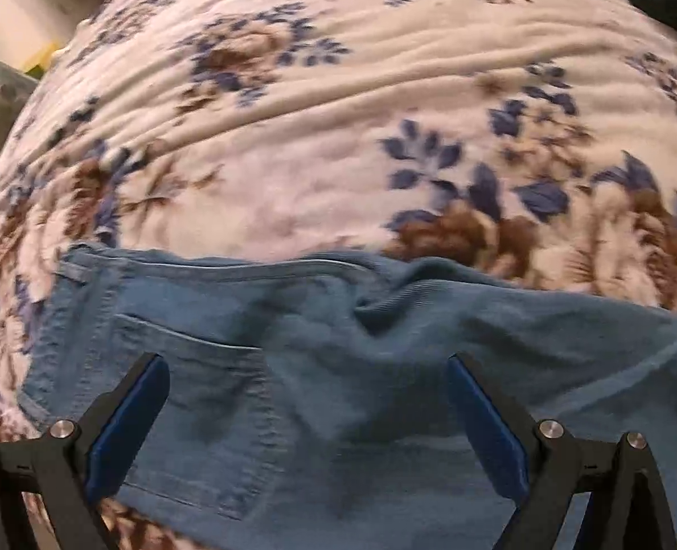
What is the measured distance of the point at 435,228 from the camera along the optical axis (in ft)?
0.804

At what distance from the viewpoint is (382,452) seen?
19.3cm

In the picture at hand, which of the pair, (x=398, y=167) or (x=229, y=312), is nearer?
(x=229, y=312)

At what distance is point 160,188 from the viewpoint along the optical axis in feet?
0.979

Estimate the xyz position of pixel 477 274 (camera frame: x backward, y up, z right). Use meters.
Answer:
(-0.215, -0.001, 0.090)

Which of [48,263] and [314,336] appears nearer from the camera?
[314,336]

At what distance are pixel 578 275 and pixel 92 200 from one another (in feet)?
1.552

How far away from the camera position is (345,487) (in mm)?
194

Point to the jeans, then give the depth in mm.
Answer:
(331, 381), 205 mm

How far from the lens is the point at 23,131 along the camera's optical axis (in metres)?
0.434

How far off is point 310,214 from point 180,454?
20.9 cm

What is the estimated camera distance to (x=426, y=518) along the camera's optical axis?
0.586 feet

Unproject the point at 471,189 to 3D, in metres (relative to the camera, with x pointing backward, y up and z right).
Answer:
(-0.249, 0.063, 0.103)

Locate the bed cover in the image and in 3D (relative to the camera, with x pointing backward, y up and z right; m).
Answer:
(302,39), at (-0.319, 0.257, -0.034)

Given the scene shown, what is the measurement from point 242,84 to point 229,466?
349 mm

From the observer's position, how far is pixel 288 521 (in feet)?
0.632

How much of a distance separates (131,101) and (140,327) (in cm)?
30.4

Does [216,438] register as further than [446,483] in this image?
Yes

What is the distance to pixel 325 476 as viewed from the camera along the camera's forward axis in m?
0.198
